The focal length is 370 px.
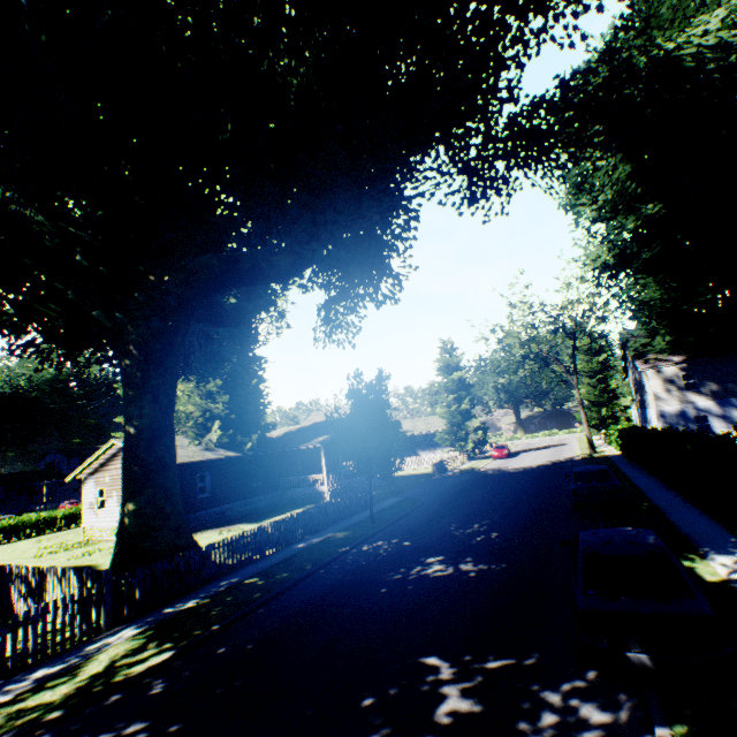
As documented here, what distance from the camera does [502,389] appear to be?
79500 millimetres

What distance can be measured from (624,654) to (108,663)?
10.1m

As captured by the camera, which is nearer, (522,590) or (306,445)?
(522,590)

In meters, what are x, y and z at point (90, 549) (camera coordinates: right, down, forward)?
(-17.03, 11.10, 22.56)

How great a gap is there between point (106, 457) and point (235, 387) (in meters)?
10.3

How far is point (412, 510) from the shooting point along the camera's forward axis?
2053 centimetres

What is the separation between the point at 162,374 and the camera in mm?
13984

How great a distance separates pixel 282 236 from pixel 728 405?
3573 centimetres

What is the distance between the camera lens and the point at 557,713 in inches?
203

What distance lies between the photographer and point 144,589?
11.4 meters

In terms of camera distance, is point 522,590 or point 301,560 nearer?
point 522,590

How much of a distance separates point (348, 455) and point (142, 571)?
29.6 feet

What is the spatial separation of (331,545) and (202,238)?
12.7 metres

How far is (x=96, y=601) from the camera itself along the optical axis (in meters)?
10.0

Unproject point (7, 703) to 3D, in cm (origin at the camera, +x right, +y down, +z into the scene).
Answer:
(-700, 649, 714)

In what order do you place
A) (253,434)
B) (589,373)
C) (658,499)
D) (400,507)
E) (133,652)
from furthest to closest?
(589,373)
(253,434)
(400,507)
(658,499)
(133,652)

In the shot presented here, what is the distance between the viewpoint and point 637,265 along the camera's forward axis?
27484 mm

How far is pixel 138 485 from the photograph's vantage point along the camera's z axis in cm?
1261

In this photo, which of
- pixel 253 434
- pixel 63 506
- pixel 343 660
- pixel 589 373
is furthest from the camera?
pixel 63 506

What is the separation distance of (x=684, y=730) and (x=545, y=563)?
623 centimetres

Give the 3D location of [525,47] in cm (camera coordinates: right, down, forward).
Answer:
(591, -1206, 1386)

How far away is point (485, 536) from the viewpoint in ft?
45.6
